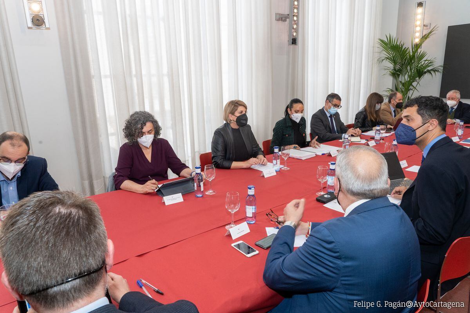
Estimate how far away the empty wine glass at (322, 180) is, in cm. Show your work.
Opposite edges: (322, 165), (320, 195)
Physical size across the view ≈ 25.0 cm
Size in pixels = √((322 - 320)² + (195 - 165)²) = 30 px
Focal length ≈ 300 px
Depth = focal length × physical size / size in pixels = 300 × 25.0 / 30 = 250.0 cm
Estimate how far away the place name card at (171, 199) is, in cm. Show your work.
Opposite edges: (163, 201), (182, 197)
Physical size across the view ≈ 15.3 cm
Size in pixels = √((182 - 163)² + (201 - 197)²) = 19 px
Depth = focal length × physical size / size in pixels = 300 × 15.3 / 19 = 241.6 cm
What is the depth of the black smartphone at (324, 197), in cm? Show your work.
Opposite edges: (316, 201), (334, 193)
Physical size across the view ≈ 14.7 cm
Size in pixels = √((334 - 316)² + (201 - 193)²) = 20 px
Depth = focal length × physical size / size in pixels = 300 × 14.7 / 20 = 220.5 cm
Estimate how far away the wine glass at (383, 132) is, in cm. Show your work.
Opposite edges: (383, 124), (383, 141)
Physical size across the view ≈ 26.7 cm
Size in pixels = 141 - 124 = 17 px
Depth = focal length × physical size / size in pixels = 300 × 26.7 / 17 = 471.2 cm
